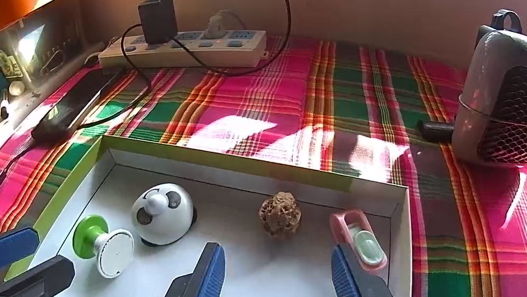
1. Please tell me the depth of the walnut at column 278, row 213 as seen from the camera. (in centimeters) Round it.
About 17 cm.
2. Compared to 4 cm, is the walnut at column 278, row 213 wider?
No.
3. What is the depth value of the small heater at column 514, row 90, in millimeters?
I'd estimate 169 mm.
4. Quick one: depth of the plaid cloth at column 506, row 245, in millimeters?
Close to 180 mm.
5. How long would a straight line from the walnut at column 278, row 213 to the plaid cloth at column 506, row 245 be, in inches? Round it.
It comes to 7 in.
